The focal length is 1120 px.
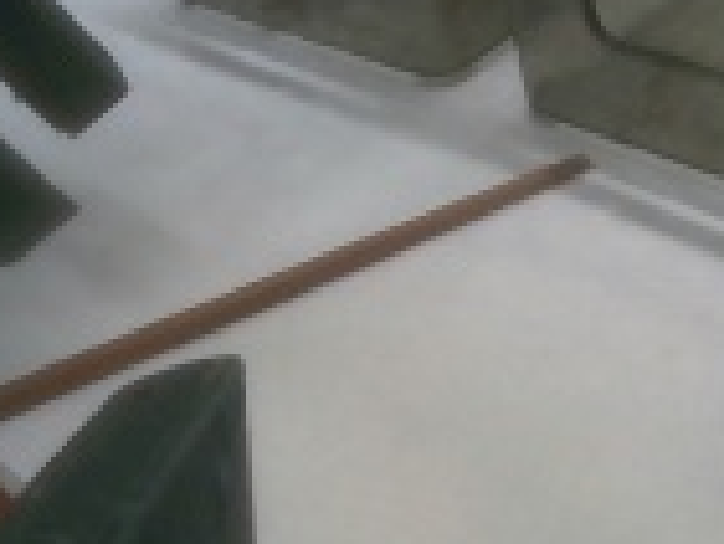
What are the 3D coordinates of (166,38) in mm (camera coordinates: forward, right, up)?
(414, -68, 82)

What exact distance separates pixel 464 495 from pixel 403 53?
0.560 feet

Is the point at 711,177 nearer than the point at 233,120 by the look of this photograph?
Yes

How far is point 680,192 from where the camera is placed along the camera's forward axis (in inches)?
10.79

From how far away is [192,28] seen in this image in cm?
41.7

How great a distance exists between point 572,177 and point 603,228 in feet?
0.079

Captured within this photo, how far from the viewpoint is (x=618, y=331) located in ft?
0.798

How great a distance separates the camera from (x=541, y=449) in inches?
8.76

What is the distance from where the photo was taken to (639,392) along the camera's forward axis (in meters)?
0.228

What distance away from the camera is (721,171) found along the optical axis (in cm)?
27.0

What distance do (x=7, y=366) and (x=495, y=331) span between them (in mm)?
125

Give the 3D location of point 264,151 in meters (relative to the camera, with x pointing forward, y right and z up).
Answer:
(0.339, -0.028, 0.035)

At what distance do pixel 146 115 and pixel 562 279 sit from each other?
0.170m

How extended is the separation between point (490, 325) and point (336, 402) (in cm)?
4.0

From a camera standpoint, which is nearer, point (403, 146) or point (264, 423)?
point (264, 423)

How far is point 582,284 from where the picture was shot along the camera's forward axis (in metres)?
0.257

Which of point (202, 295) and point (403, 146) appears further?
point (403, 146)

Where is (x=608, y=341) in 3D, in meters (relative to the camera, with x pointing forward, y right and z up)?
(0.242, 0.055, -0.015)

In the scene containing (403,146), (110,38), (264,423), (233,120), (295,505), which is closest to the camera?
(295,505)

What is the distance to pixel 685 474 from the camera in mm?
208

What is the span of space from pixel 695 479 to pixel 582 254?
0.075 m

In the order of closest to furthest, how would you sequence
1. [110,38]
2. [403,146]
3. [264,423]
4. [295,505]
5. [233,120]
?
[295,505] < [264,423] < [403,146] < [233,120] < [110,38]

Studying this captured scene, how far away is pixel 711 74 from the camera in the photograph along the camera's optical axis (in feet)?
0.832
